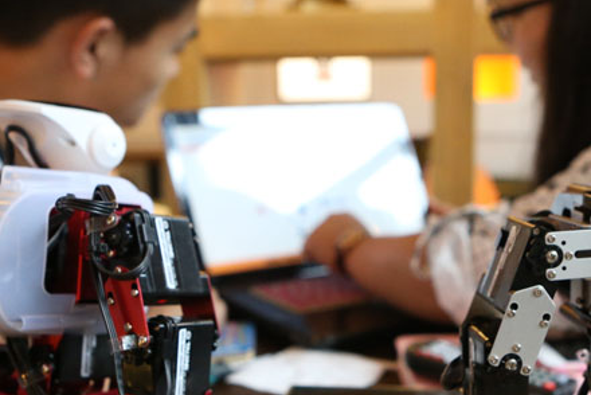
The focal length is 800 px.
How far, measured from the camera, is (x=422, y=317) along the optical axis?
1197mm

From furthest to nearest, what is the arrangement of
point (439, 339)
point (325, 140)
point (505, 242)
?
point (325, 140)
point (439, 339)
point (505, 242)

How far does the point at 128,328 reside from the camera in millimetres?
549

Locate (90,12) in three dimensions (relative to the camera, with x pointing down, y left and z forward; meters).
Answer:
(-0.25, 0.27, 1.13)

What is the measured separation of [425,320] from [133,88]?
55 cm

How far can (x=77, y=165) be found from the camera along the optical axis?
0.64 m

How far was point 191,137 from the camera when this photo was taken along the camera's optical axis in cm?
141

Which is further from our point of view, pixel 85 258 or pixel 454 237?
pixel 454 237

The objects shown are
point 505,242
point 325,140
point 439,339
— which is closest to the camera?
point 505,242

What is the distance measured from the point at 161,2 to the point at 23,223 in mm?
653

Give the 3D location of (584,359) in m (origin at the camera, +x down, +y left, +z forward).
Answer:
(0.13, -0.23, 0.61)

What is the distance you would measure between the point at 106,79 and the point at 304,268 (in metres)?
0.49

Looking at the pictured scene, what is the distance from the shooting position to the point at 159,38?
1180 mm

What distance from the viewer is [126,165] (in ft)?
7.21

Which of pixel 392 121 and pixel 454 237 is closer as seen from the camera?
pixel 454 237

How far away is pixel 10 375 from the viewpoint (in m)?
0.65

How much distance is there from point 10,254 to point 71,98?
0.67m

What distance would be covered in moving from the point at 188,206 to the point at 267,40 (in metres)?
0.53

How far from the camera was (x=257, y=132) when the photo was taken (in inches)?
57.3

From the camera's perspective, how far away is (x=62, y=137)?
635mm

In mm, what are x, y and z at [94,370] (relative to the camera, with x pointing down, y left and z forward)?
(134, 154, 623)

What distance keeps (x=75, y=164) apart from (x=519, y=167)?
335cm
